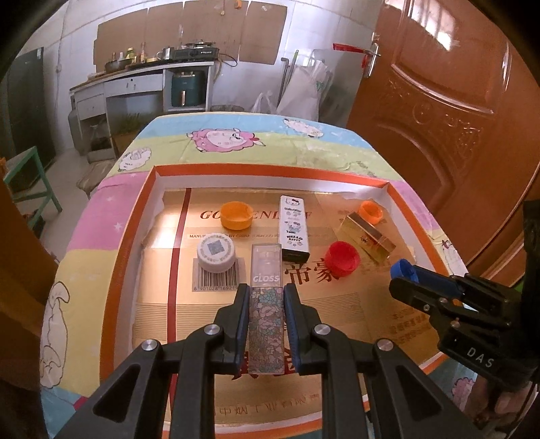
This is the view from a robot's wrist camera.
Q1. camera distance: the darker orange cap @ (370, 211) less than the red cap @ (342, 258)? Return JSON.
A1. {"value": false}

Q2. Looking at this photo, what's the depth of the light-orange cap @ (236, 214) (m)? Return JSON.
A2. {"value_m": 0.187}

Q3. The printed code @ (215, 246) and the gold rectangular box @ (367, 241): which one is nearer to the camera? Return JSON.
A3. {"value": "printed code"}

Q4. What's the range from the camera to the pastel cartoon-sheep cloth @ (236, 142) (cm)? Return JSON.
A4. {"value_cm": 31.8}

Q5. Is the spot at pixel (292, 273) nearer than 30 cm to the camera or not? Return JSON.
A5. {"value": true}

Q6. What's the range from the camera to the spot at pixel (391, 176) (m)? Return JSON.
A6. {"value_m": 0.351}

